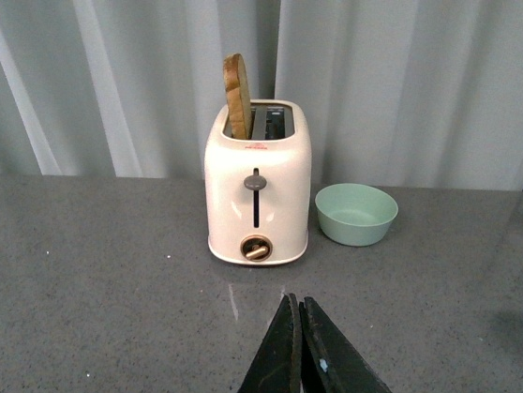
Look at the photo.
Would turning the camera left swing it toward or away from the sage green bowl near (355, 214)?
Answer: away from
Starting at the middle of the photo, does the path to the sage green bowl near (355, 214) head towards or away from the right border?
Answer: towards
